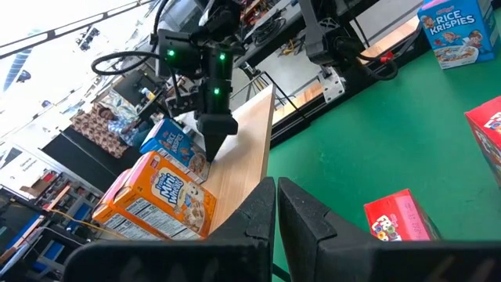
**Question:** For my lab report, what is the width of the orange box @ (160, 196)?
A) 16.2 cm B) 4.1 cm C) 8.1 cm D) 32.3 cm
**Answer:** C

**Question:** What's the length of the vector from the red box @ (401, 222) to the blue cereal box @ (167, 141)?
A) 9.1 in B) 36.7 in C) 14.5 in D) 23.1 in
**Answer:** C

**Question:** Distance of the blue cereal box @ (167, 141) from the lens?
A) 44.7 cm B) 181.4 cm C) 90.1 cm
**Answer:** A

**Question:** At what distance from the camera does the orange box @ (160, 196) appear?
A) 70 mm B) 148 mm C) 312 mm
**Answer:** C

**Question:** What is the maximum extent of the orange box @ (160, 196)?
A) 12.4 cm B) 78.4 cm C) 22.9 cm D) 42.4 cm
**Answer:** A

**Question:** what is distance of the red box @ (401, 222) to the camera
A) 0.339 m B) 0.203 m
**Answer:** B

